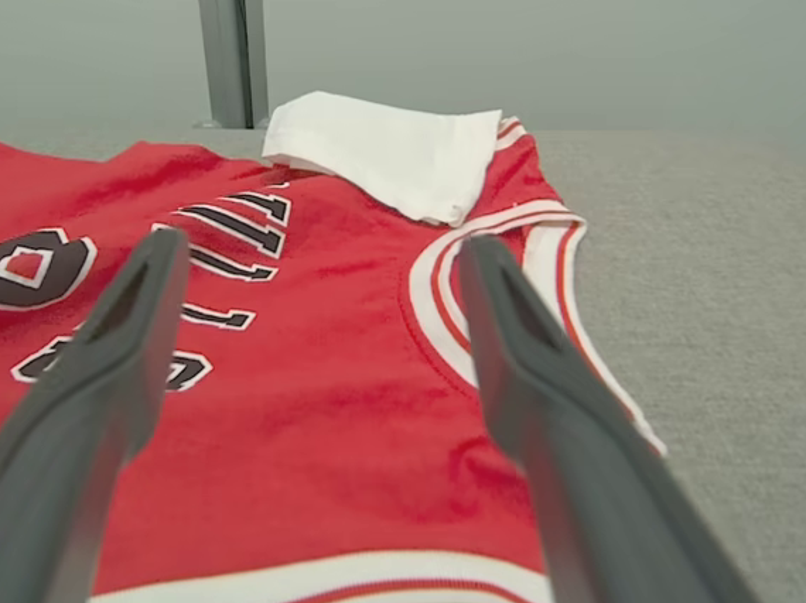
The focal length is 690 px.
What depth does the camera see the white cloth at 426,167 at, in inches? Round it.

14 in

